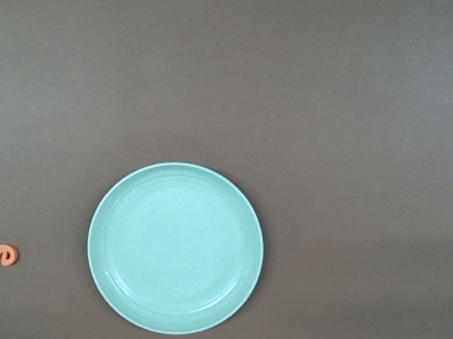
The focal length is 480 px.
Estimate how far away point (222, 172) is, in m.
0.553
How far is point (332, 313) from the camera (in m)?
0.571
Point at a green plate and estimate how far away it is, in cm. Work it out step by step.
Pixel: (175, 235)
Edge pixels: (88, 248), (263, 248)
Size in pixels = 263 - 88 = 175 px
Actual size: about 19.8 cm
Distance from the camera = focal length * actual size / size in pixels = 480 * 19.8 / 175 = 54.3 cm
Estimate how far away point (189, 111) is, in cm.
54.5
